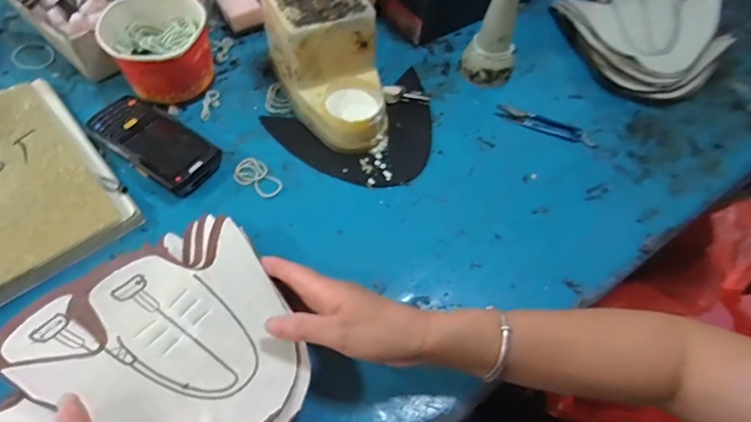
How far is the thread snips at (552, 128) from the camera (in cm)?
56.9
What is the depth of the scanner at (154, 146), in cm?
50.0
